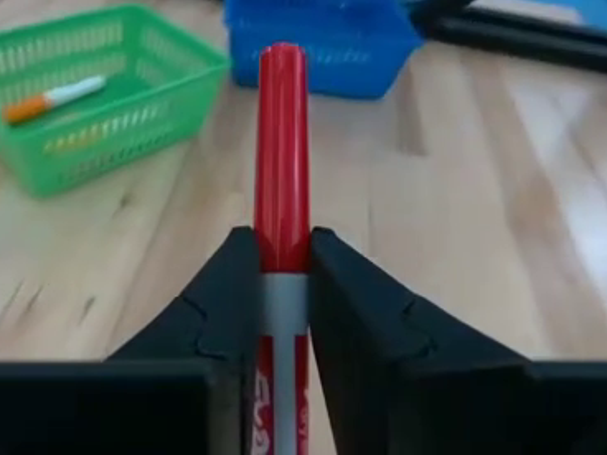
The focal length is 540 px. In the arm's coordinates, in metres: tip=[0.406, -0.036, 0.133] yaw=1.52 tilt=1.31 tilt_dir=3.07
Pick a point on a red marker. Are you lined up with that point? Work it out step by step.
Red marker: pixel (281, 159)
Where the gripper would land if it went straight down: (285, 256)
Gap right in the picture ≈ -0.002 m
Gap up in the picture ≈ 0.007 m
Picture right, in the arm's axes = (cos(yaw), sin(yaw)) = (cos(1.52), sin(1.52)) = (0.051, 0.999)
Picture up, in the arm's axes = (-sin(yaw), cos(yaw)) = (-0.999, 0.051)
Move = gap right × picture right + gap up × picture up = -0.002 × (0.051, 0.999) + 0.007 × (-0.999, 0.051) = (-0.007, -0.002) m
Goal = tip + move = (0.406, -0.036) + (-0.007, -0.002) = (0.399, -0.038) m
Length of the move = √((-0.007)² + (-0.002)²) = 0.007 m
Lined up (within 0.02 m)? 0.007 < 0.02, so yes
